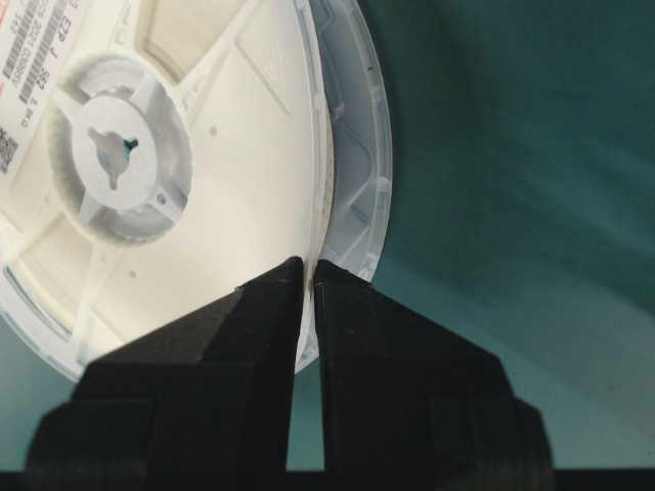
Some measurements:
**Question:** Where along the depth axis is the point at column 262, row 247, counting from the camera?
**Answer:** 19.1 centimeters

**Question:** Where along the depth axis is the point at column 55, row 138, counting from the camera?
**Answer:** 22.3 centimeters

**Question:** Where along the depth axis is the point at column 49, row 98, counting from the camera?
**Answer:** 21.8 centimeters

